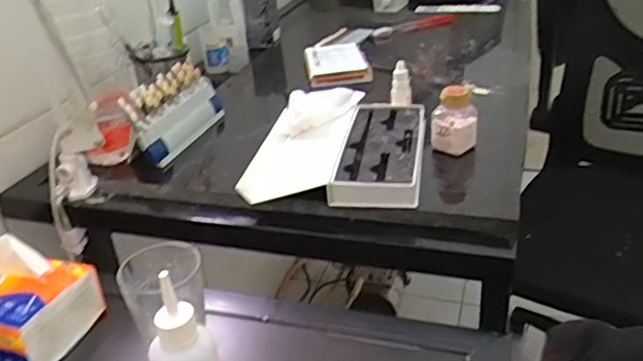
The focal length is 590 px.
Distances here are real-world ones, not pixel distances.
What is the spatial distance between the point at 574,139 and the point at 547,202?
156 millimetres

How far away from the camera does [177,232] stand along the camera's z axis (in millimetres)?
650

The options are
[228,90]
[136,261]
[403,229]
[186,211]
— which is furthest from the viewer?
[228,90]

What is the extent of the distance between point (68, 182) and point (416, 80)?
51.8 cm

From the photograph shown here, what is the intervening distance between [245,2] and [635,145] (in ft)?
2.736

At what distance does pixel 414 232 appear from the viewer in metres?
0.595

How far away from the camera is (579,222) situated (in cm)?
131.3

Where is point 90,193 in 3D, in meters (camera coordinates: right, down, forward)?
(-0.269, 0.015, 0.693)

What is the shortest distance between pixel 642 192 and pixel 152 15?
1.036 meters

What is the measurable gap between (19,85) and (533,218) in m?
1.078

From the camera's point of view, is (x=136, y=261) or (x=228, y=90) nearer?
(x=136, y=261)

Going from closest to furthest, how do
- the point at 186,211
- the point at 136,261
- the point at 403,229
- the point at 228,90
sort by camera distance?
the point at 136,261 → the point at 403,229 → the point at 186,211 → the point at 228,90

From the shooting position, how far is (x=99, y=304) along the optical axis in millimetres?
577

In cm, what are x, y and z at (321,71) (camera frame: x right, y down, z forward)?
(0.1, -17.1, 93.4)

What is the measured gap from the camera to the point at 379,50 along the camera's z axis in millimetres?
1182

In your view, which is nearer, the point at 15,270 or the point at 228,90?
the point at 15,270

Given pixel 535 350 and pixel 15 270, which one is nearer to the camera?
pixel 15 270

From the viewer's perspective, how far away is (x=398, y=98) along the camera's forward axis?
75.7 centimetres

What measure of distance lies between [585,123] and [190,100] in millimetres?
824

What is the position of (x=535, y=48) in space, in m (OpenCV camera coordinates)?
(0.432, -0.266, 1.199)

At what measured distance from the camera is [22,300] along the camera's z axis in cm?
51.3

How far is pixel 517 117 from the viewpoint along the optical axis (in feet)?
2.974

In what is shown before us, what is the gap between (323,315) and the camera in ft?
1.843
